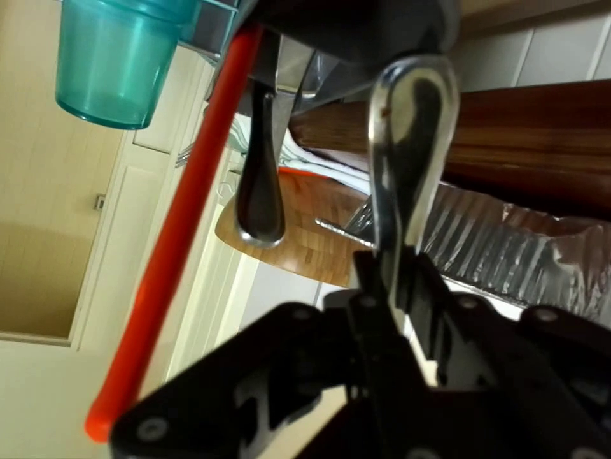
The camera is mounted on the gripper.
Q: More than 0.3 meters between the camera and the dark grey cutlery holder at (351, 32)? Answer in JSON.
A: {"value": false}
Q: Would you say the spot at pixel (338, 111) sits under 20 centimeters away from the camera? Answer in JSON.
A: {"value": false}
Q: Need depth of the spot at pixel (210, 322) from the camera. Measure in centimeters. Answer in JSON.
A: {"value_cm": 111.5}
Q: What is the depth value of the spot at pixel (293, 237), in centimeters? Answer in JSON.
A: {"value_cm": 59.3}
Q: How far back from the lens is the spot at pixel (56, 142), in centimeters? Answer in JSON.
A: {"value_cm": 280.2}
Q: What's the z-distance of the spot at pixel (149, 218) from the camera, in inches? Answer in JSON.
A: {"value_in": 82.3}
